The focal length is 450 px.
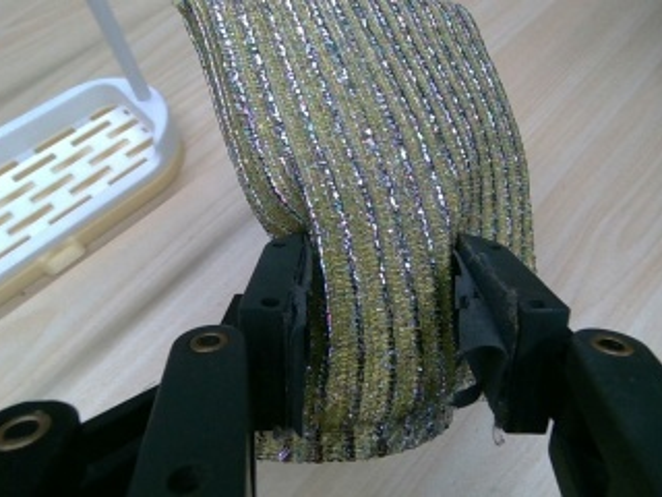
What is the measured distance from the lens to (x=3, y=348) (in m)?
0.198

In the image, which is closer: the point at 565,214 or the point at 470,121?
the point at 470,121

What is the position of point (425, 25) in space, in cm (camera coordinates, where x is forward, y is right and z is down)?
(12.2, 2.6, -6.1)

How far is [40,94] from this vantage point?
265mm

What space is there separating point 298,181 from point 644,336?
0.615 ft

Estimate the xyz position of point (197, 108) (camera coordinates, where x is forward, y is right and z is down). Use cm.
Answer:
(26.0, -7.6, -8.0)

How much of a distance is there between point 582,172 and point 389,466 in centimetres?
18.1

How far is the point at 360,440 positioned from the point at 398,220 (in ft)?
0.151

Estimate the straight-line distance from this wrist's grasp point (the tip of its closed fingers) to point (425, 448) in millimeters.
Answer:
100

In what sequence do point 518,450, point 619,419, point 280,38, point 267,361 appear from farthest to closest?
point 518,450
point 280,38
point 267,361
point 619,419

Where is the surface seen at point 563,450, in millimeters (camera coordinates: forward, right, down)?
(70, 37, 32)

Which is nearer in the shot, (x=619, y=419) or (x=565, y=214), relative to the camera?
(x=619, y=419)

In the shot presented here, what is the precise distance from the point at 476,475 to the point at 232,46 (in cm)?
17.1

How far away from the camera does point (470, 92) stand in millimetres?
115

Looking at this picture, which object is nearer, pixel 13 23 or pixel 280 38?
pixel 280 38

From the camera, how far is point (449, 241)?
0.320 feet

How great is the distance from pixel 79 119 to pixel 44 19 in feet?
0.357

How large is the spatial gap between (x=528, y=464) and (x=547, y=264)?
91 mm

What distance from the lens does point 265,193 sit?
0.099 metres

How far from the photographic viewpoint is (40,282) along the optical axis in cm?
21.1

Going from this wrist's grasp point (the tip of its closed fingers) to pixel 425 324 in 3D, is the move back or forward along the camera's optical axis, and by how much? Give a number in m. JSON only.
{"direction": "back", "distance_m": 0.019}

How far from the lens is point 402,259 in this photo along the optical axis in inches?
3.71

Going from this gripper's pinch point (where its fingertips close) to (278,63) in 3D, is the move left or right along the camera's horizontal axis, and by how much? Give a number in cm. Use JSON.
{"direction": "left", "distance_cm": 2.5}

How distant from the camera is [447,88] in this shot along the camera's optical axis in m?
0.112

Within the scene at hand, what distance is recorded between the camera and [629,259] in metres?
0.214

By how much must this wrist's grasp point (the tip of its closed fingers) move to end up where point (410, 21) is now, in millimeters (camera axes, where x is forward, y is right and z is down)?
(7, 9, -69)

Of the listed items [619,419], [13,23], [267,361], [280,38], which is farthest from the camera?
[13,23]
